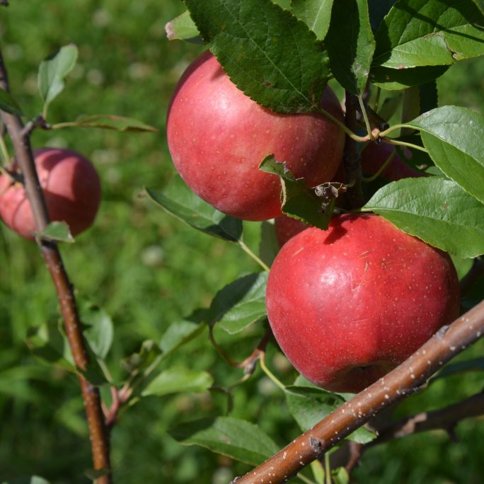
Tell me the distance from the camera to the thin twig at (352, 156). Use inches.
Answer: 18.4in
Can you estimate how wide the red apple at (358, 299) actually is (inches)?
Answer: 3.0in
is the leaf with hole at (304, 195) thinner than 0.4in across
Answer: no
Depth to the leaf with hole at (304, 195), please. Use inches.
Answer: 16.9in
